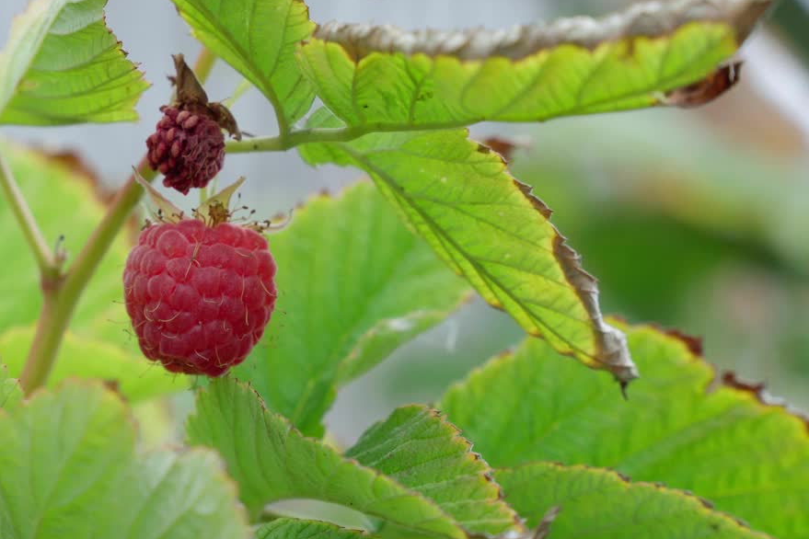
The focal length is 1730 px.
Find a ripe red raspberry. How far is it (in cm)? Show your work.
Position in the image: (199, 293)
Opposite edges: (183, 372), (215, 224)
Size in the image = sqrt((215 - 183)^2 + (372 - 224)^2) = 151 px
True size: about 2.1 cm
Distance = focal length * true size / size in the image = 1730 * 2.1 / 151 = 24.1 cm
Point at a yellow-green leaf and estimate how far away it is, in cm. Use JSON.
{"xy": [67, 58], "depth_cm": 22.3}
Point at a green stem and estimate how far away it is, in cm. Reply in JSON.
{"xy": [86, 266], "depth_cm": 23.3}
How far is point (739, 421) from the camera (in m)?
0.253
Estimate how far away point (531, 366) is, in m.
0.264
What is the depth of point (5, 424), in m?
0.191
